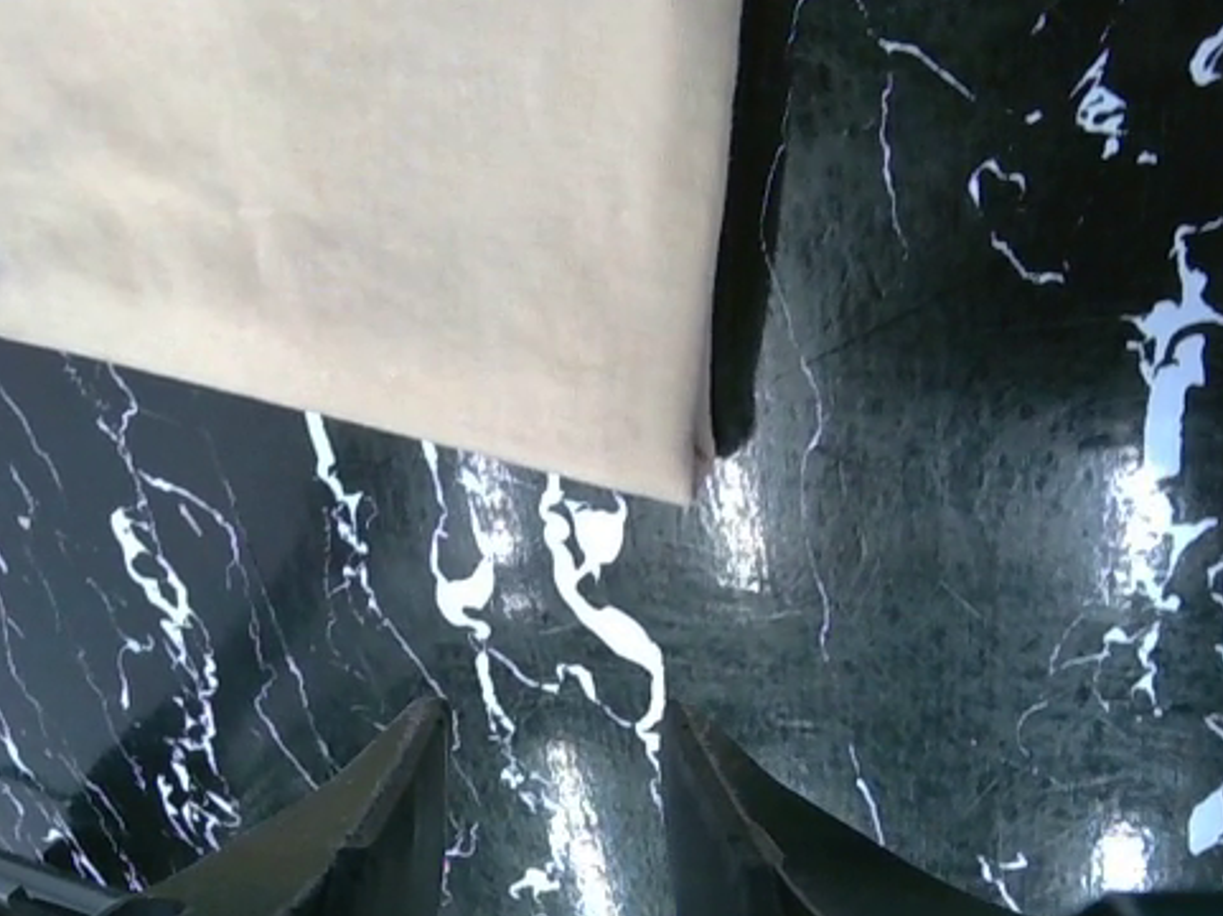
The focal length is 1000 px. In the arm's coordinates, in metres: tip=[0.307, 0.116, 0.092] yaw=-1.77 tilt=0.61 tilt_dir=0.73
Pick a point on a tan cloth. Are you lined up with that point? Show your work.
Tan cloth: at (392, 197)
Where the gripper would land if it went straight down: (743, 511)
Gap right in the image ≈ -0.076 m
Gap up in the image ≈ 0.059 m
Image right, in the arm's axes = (cos(yaw), sin(yaw)) = (cos(-1.77), sin(-1.77)) = (-0.198, -0.980)
Image up, in the arm's axes = (-sin(yaw), cos(yaw)) = (0.980, -0.198)
Move = gap right × image right + gap up × image up = -0.076 × (-0.198, -0.980) + 0.059 × (0.980, -0.198) = (0.073, 0.063) m
Goal = tip + move = (0.307, 0.116) + (0.073, 0.063) = (0.380, 0.179) m
Length of the move = √(0.073² + 0.063²) = 0.096 m
Lined up (within 0.02 m)? 0.096 ≥ 0.02, so no
